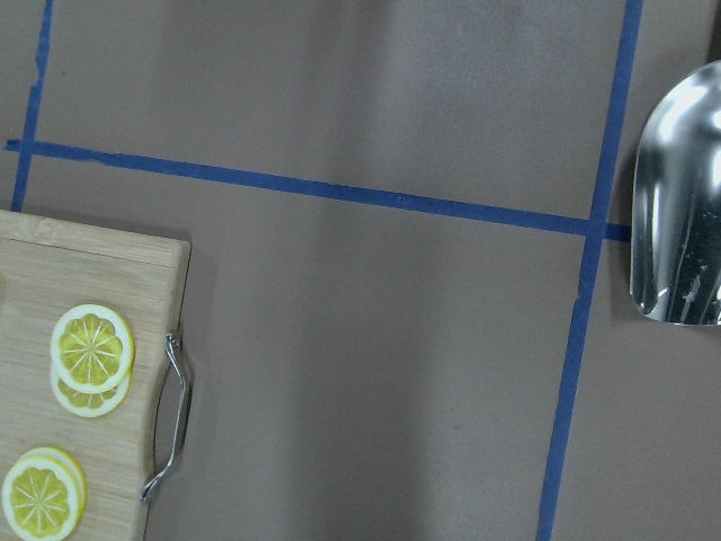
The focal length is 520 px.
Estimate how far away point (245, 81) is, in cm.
35.8
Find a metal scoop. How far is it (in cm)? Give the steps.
Position in the image: (677, 185)
Opposite edges: (675, 87), (675, 322)
Size in the image = 322 - 87 = 235 px
True size ≈ 13.3 cm
Depth = focal length * true size / size in the image = 520 * 13.3 / 235 = 29.4 cm
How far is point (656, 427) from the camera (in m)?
0.318
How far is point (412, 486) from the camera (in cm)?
33.9
